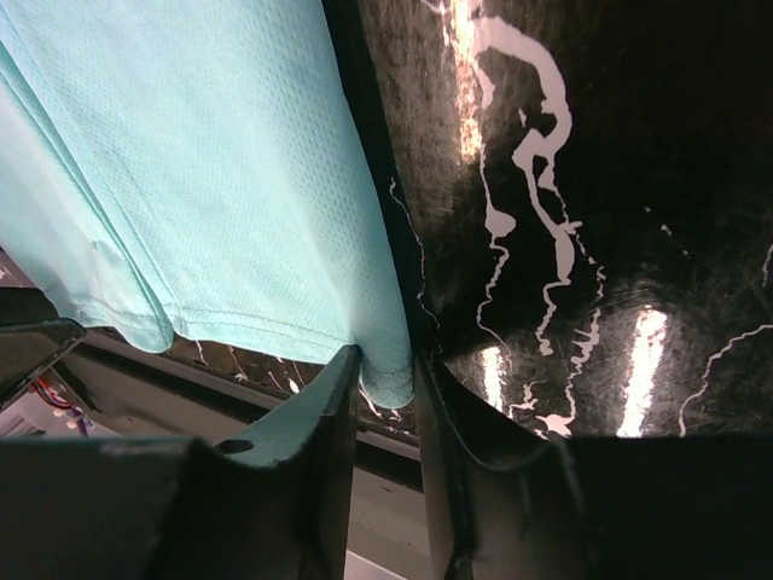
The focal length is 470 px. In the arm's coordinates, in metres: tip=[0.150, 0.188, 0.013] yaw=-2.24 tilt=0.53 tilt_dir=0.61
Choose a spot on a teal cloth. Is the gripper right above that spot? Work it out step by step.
Teal cloth: pixel (189, 192)
Going straight down, the gripper lands at: (385, 356)
Offset right in the picture ≈ -0.066 m
Offset up in the picture ≈ 0.042 m
Picture right, in the arm's axes = (cos(yaw), sin(yaw)) = (cos(-2.24), sin(-2.24)) = (-0.620, -0.784)
Picture up, in the arm's axes = (-sin(yaw), cos(yaw)) = (0.784, -0.620)
Move = offset right × picture right + offset up × picture up = -0.066 × (-0.620, -0.784) + 0.042 × (0.784, -0.620) = (0.074, 0.026) m
Target = tip + move = (0.150, 0.188) + (0.074, 0.026) = (0.224, 0.214) m
Distance to move = √(0.074² + 0.026²) = 0.078 m
Lined up (within 0.02 m)? 0.078 ≥ 0.02, so no
